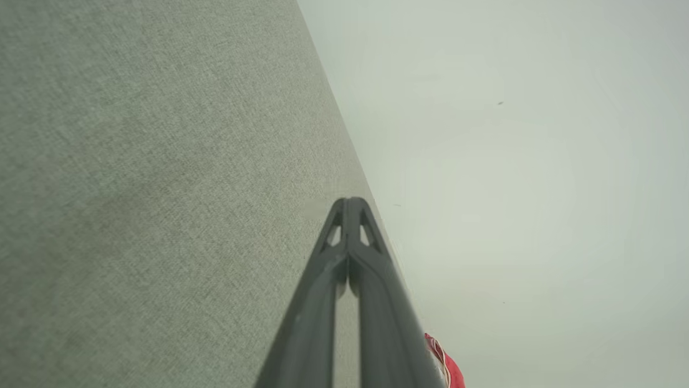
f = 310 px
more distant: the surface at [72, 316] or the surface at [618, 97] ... the surface at [618, 97]
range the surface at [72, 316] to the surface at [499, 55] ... 0.577 m
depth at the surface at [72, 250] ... 0.101 m
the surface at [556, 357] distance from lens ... 0.858 m
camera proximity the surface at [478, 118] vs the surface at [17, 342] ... the surface at [17, 342]
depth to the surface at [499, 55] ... 0.479 m
